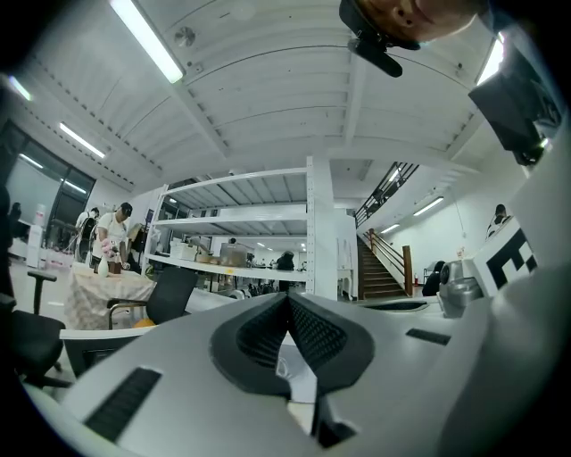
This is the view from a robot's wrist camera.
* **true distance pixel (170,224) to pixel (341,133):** 8.1 ft
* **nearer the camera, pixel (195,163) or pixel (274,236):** pixel (274,236)
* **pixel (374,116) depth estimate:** 4.0 ft
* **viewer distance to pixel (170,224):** 4.1 ft
